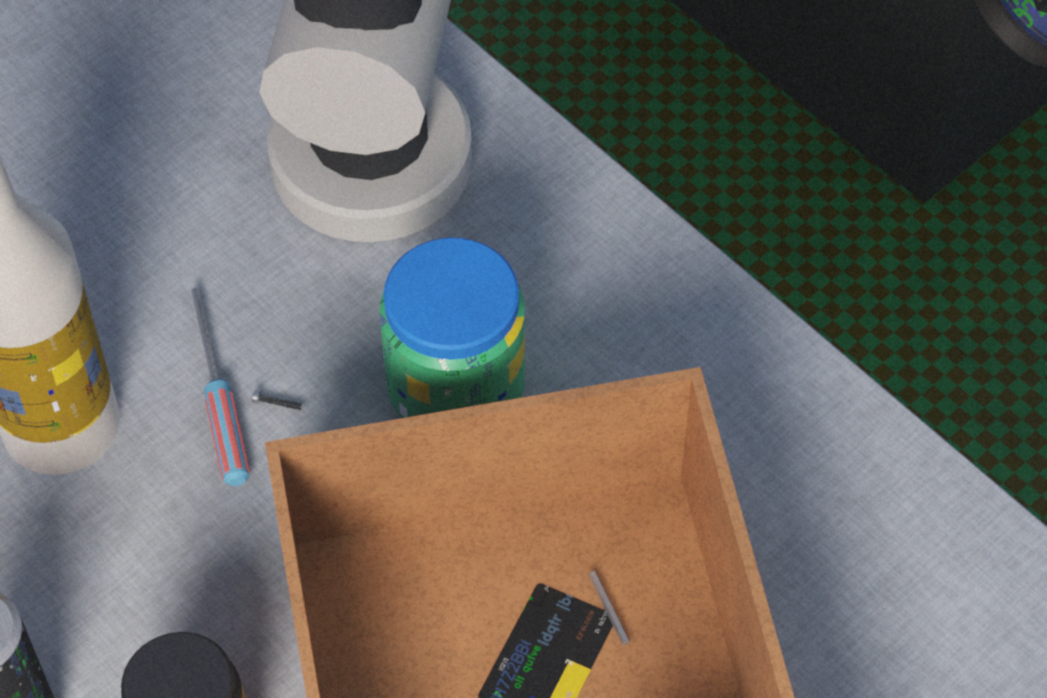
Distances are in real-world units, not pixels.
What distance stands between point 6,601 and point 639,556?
391 mm

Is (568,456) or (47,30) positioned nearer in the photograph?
(568,456)

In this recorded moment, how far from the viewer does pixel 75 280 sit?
1.365 metres

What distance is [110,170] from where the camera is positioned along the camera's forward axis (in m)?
1.618

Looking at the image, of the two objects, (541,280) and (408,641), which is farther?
(541,280)

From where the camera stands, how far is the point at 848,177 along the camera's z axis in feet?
8.643

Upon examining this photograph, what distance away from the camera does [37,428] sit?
1.441 meters

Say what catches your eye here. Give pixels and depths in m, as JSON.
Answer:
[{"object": "jar", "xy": [451, 328], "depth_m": 1.418}, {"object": "bolt", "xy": [275, 400], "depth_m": 1.511}]

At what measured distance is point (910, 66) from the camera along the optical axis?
247.3cm

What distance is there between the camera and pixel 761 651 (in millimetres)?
1310

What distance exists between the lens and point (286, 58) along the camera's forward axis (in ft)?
4.742

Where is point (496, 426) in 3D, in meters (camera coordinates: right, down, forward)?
(-0.016, 0.046, 1.387)

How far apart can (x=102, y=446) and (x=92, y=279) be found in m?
0.136

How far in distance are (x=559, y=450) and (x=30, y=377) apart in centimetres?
31.9

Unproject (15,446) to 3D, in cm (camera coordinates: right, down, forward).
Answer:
(-31.8, 6.1, 147.1)

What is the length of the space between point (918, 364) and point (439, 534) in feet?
3.760

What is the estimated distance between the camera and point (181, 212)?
5.245 feet

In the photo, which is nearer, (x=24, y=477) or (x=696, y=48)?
(x=24, y=477)
